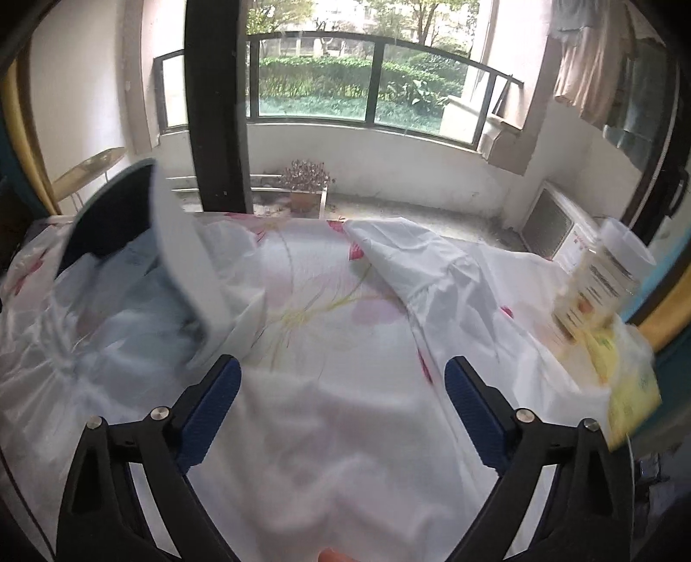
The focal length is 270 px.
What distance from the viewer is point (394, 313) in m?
0.200

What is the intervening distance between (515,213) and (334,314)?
1.991 m

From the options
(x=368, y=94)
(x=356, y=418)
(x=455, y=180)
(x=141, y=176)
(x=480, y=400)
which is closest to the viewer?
(x=480, y=400)

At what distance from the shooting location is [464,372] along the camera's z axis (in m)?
0.094

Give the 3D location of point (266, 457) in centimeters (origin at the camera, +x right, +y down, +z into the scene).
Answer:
(-4.1, 9.1, 11.6)

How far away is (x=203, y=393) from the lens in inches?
3.13

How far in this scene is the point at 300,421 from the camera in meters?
0.141

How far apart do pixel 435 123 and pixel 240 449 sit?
186.9 cm

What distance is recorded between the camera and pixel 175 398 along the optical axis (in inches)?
4.94

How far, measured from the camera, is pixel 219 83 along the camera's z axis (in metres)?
0.208

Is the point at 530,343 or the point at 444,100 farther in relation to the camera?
the point at 444,100

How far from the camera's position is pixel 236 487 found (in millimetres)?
99

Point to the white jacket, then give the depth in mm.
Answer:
(328, 441), 133 mm

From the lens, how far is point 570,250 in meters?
1.144

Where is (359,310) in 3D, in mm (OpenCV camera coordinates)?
(12, 18, 200)

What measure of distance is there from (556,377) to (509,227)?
1.980 metres

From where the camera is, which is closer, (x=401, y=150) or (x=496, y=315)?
(x=496, y=315)
